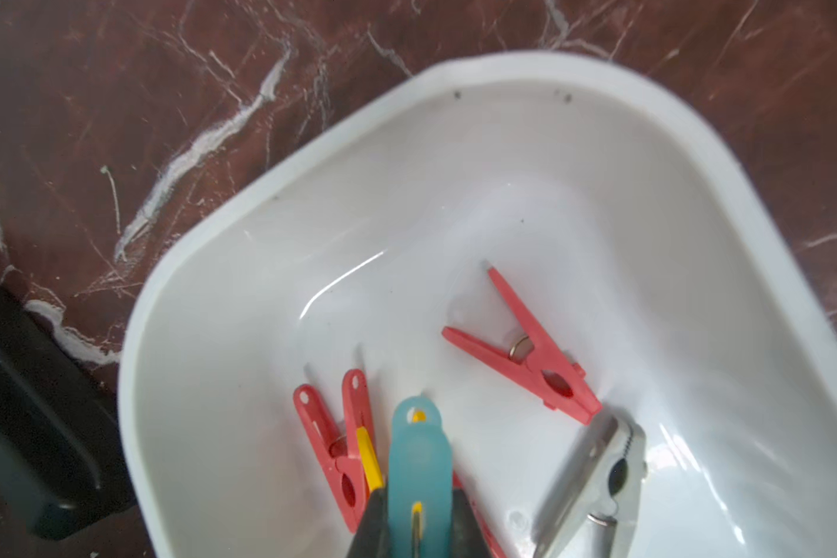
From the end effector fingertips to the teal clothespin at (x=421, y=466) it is 0.022 meters.
